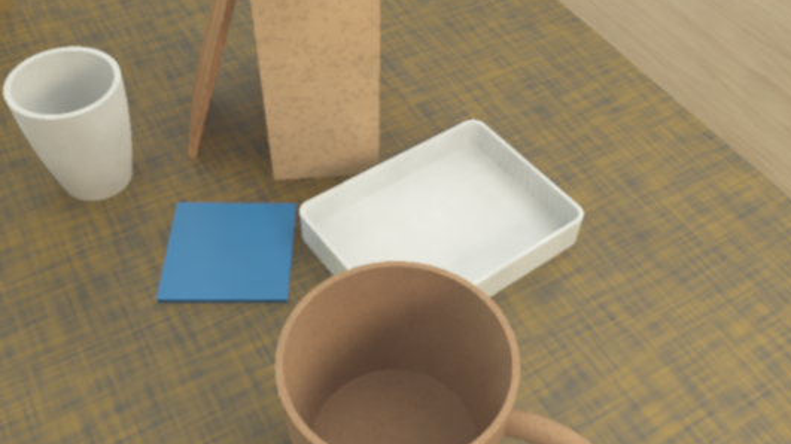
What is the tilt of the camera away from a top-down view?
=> Around 41°
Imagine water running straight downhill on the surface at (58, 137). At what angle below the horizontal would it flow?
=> Around 86°
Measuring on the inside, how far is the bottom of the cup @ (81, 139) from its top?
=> Around 6.0 centimeters
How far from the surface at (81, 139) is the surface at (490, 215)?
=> Around 20.6 centimeters
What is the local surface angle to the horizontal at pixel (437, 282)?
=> Around 89°
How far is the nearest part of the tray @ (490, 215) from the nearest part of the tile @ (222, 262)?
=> Around 0.4 centimeters
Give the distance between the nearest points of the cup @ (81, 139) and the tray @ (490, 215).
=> Around 9.6 centimeters
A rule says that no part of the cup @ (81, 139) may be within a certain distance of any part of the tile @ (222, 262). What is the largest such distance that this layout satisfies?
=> Around 3.2 centimeters
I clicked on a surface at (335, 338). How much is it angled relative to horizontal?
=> Around 85°
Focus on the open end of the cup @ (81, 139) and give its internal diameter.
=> Around 4.8 centimeters
